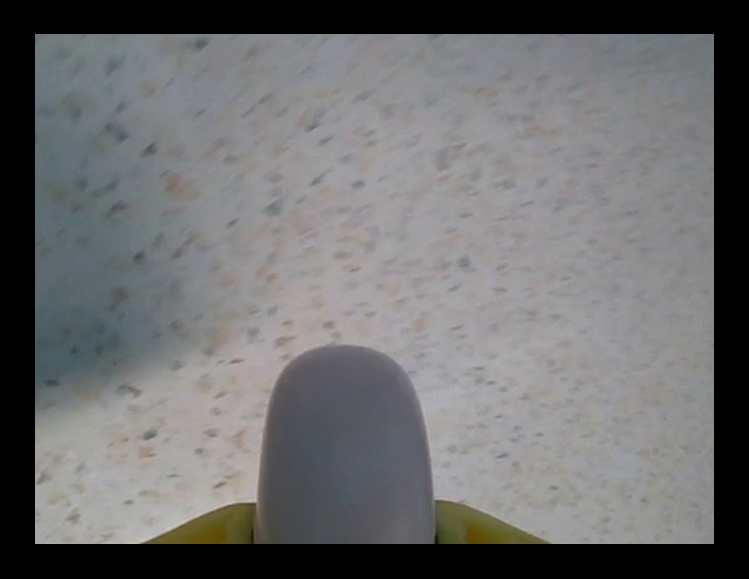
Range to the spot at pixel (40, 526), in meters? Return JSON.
{"value_m": 0.115}
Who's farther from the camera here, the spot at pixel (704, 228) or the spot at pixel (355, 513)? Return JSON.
{"value": "spot at pixel (704, 228)"}
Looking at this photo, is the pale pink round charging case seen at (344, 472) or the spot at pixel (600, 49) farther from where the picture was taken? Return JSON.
{"value": "spot at pixel (600, 49)"}
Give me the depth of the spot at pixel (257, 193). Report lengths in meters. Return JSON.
{"value_m": 0.147}
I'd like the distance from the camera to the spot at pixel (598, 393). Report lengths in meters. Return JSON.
{"value_m": 0.261}
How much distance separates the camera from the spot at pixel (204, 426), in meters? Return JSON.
{"value_m": 0.139}
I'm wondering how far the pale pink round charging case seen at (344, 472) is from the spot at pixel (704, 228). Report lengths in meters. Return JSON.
{"value_m": 0.318}
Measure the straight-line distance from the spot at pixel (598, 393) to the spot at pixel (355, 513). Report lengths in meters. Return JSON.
{"value_m": 0.219}
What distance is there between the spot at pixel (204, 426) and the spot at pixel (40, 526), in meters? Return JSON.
{"value_m": 0.038}
